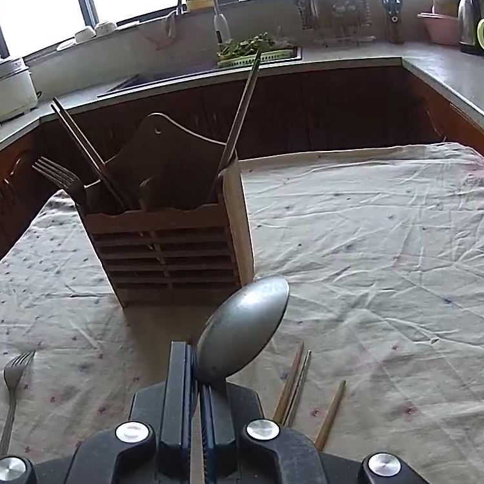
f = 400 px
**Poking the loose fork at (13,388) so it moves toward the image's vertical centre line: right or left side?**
left

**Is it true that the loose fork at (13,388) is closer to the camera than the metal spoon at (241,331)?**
no

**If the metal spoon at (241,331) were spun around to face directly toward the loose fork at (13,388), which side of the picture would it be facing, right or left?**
left

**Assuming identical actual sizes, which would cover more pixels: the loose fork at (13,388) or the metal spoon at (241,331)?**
the metal spoon

